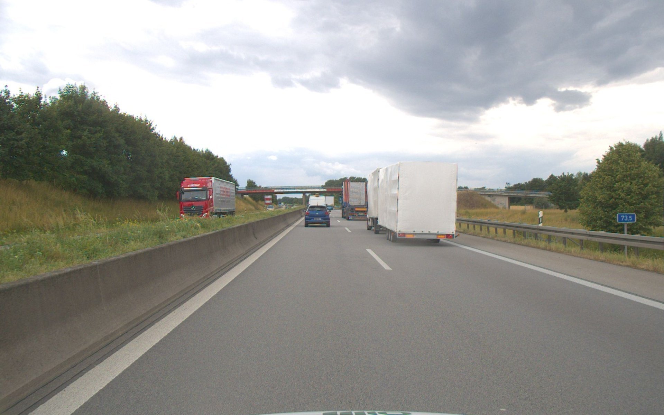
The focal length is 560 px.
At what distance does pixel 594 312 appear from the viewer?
7.93 m

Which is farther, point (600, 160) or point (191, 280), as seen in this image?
point (600, 160)

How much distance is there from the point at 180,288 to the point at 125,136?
57918mm

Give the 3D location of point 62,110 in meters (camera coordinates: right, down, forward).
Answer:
(-25.65, -8.32, 52.18)

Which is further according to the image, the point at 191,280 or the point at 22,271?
the point at 191,280

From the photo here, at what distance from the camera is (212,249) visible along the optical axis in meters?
12.8

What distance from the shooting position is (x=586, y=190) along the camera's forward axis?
38954 millimetres

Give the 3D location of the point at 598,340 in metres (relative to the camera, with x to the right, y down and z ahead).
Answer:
(2.95, 1.46, 6.32)

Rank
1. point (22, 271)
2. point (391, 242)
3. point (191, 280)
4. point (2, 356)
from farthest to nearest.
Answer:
point (391, 242), point (191, 280), point (22, 271), point (2, 356)

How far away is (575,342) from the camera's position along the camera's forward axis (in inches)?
245

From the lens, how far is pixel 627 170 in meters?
36.7

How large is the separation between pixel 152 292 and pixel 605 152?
36.3 metres

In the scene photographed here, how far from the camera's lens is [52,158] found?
154ft

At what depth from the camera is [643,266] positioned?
13824mm

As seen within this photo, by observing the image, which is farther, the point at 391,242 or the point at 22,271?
the point at 391,242

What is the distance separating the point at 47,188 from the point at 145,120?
2792 centimetres

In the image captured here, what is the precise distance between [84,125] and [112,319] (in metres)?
54.8

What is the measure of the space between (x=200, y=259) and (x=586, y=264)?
31.6ft

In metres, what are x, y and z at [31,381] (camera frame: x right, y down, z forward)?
(-2.45, 1.35, 4.48)

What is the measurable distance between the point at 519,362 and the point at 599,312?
312cm

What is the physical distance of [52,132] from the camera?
45.3 metres

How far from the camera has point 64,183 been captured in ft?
167

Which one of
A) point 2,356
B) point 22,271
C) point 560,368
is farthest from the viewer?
point 22,271
